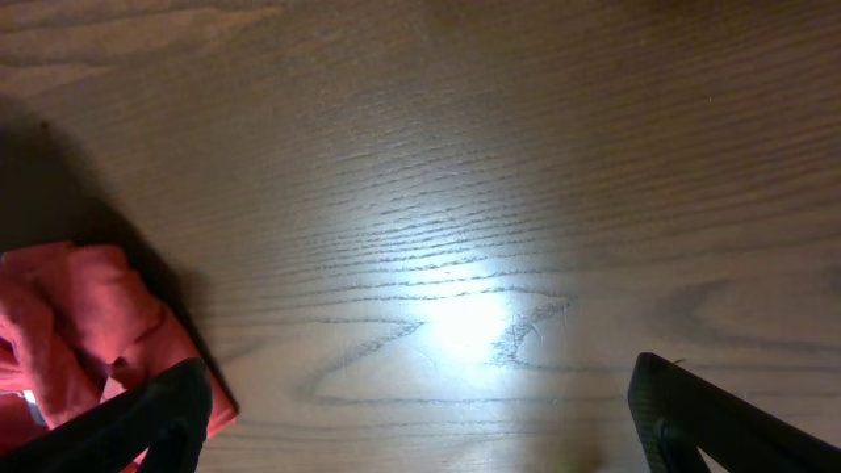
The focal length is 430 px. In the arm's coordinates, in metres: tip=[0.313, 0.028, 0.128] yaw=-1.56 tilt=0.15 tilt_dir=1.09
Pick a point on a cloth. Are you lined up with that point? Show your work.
Cloth: at (92, 335)
Where the gripper would land: (453, 208)
Offset right in the picture ≈ -0.208 m
Offset up in the picture ≈ -0.077 m
Picture right, in the arm's axes = (cos(yaw), sin(yaw)) = (cos(-1.56), sin(-1.56)) = (0.011, -1.000)
Picture up, in the arm's axes = (-sin(yaw), cos(yaw)) = (1.000, 0.011)
Move = offset right × picture right + offset up × picture up = -0.208 × (0.011, -1.000) + (-0.077) × (1.000, 0.011) = (-0.079, 0.207) m
Target = tip + move = (0.313, 0.028) + (-0.079, 0.207) = (0.234, 0.235) m
Distance to move = √((-0.079)² + 0.207²) = 0.222 m
Lined up (within 0.02 m)? 0.222 ≥ 0.02, so no
